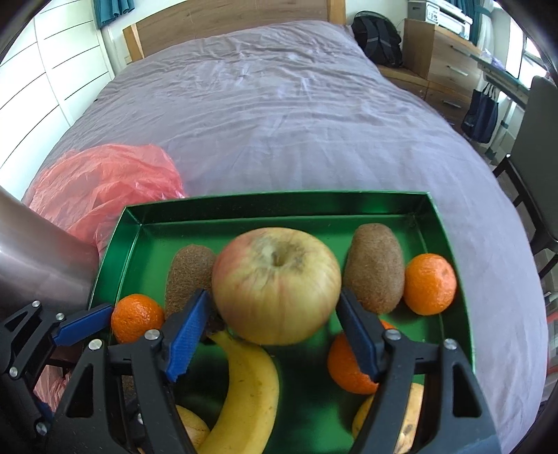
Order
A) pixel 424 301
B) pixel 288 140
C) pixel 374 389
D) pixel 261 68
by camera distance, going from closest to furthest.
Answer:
pixel 374 389 → pixel 424 301 → pixel 288 140 → pixel 261 68

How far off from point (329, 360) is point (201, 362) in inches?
3.42

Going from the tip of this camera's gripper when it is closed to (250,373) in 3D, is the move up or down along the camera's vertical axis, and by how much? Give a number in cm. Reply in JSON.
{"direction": "down", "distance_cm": 4.0}

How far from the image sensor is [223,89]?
402 mm

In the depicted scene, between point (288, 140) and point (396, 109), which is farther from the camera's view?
point (396, 109)

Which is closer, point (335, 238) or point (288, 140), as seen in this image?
point (335, 238)

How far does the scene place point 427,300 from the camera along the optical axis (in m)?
0.111

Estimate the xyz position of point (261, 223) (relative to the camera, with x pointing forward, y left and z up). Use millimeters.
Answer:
(184, 10, 9)

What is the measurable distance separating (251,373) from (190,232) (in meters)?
0.134

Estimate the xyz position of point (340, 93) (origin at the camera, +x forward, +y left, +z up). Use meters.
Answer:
(0.345, -0.134, 0.278)

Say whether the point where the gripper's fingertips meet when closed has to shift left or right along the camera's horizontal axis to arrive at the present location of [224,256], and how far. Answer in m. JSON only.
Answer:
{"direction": "left", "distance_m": 0.025}

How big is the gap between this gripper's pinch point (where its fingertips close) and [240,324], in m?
0.038

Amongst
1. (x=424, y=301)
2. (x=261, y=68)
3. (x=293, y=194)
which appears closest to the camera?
(x=424, y=301)

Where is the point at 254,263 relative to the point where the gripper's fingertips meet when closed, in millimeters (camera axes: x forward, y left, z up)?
(-32, 9, 23)

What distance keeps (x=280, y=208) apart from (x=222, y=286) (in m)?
0.098

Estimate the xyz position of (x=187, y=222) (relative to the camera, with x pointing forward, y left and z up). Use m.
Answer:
(0.194, 0.081, 0.011)

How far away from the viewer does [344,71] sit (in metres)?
0.428

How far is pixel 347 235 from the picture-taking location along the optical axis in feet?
0.558

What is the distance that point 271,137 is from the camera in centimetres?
25.3

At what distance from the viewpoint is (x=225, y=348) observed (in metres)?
0.112

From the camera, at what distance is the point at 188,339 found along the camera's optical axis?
82mm

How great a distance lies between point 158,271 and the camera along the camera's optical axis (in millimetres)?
170

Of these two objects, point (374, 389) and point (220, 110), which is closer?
point (374, 389)

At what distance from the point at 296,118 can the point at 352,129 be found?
8.2cm

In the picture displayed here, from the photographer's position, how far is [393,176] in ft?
0.648

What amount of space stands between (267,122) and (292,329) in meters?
0.276

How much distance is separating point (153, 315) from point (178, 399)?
67 mm
